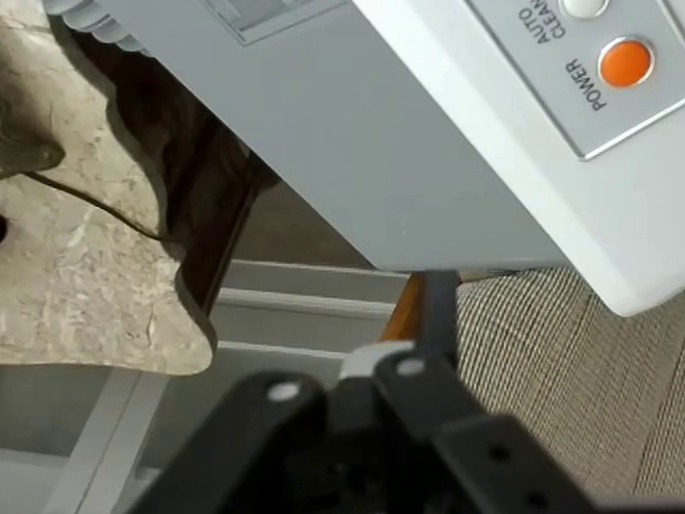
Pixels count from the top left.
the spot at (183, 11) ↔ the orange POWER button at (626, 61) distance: 15.7 centimeters.
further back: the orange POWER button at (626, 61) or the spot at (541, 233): The spot at (541, 233).
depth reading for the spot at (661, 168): 26.0 centimeters.
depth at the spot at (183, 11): 29.6 centimeters.
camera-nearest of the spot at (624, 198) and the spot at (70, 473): The spot at (624, 198).
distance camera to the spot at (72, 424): 152.9 centimeters.
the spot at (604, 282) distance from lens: 29.4 centimeters.
